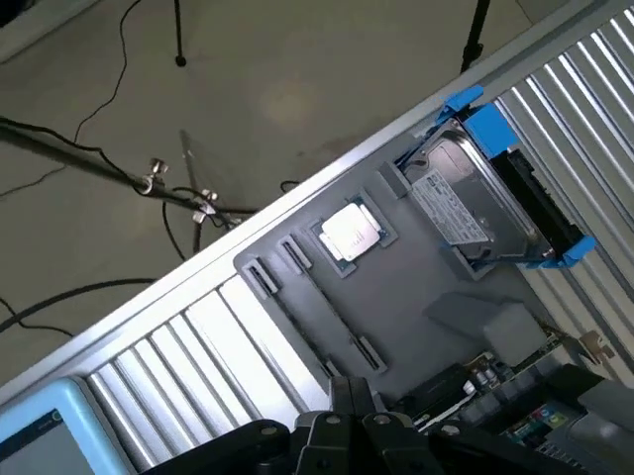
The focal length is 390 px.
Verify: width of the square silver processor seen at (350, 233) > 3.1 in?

No

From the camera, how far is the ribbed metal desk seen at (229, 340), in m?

I'd say 0.36 m.

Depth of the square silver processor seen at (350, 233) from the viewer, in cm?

That's 35 cm.

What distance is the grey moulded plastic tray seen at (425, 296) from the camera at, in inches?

I'd estimate 14 in.

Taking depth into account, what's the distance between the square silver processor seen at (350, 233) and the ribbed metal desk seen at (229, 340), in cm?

Looks like 15 cm.

